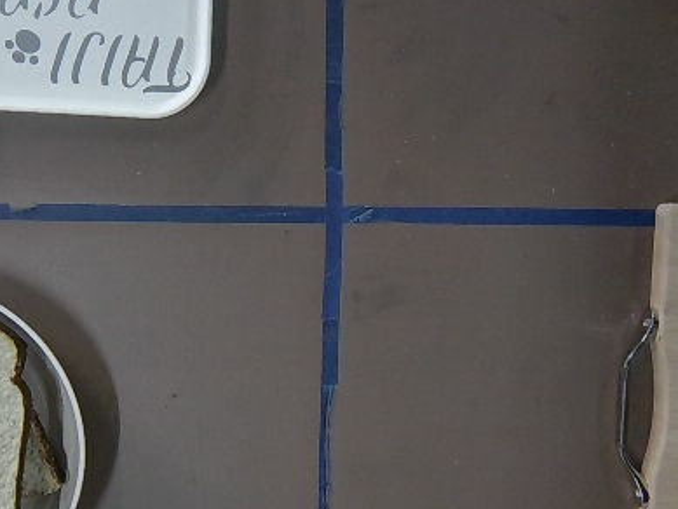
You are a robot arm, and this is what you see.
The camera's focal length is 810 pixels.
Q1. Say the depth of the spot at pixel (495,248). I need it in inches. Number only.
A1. 18.9

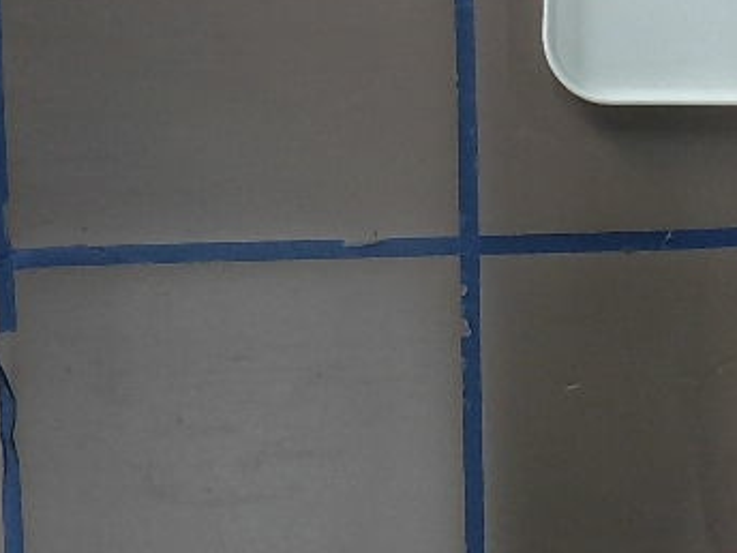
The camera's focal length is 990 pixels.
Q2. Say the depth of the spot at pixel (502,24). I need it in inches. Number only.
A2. 19.6

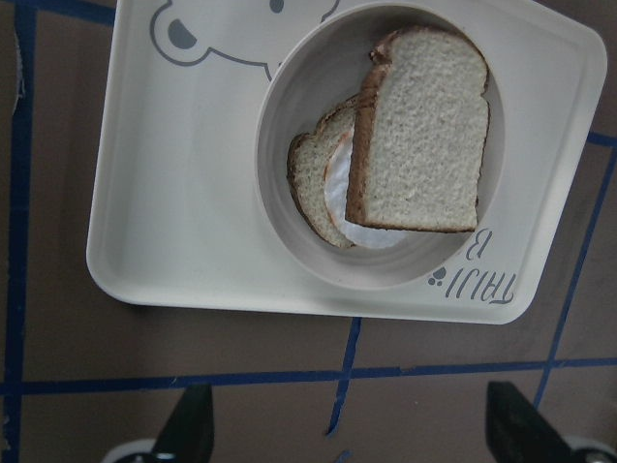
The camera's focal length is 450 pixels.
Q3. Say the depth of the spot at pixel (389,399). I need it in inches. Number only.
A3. 15.9

